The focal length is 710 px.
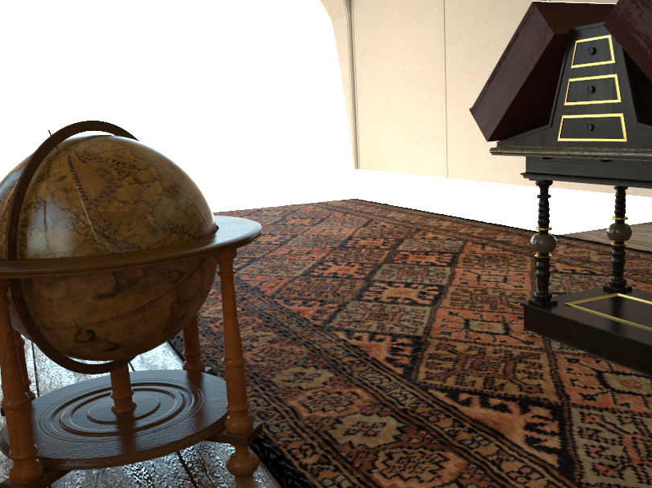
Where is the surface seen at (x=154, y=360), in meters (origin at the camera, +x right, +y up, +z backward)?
(-1.06, -0.72, -4.39)

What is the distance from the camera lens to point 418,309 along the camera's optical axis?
5.12 m

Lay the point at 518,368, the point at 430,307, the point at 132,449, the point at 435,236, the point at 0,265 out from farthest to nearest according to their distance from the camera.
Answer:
1. the point at 435,236
2. the point at 430,307
3. the point at 518,368
4. the point at 132,449
5. the point at 0,265

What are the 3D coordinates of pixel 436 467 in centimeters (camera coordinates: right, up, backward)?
(44, -89, -278)

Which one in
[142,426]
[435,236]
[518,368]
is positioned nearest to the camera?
[142,426]

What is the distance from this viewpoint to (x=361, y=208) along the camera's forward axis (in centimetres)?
1116

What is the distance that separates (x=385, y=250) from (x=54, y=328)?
5.17 metres

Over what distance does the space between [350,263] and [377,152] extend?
12487 millimetres

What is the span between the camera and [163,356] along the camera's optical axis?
446 centimetres

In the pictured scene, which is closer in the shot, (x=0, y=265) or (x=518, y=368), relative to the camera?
(x=0, y=265)

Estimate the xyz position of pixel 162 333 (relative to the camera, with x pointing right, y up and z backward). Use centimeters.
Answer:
(-63, -35, -276)

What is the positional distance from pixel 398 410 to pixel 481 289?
2443 mm

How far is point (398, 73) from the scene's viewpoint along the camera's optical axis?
17558 mm

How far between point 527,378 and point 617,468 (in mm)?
983

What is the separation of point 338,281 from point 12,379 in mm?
3890

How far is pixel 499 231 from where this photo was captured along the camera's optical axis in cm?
830

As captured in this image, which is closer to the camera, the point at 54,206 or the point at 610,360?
the point at 54,206

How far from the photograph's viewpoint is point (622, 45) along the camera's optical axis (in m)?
3.27

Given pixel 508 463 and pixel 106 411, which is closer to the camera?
pixel 508 463

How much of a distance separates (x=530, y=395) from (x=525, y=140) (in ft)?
5.01

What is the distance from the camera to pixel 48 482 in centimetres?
254

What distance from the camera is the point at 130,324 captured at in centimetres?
261

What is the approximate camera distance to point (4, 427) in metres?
2.90
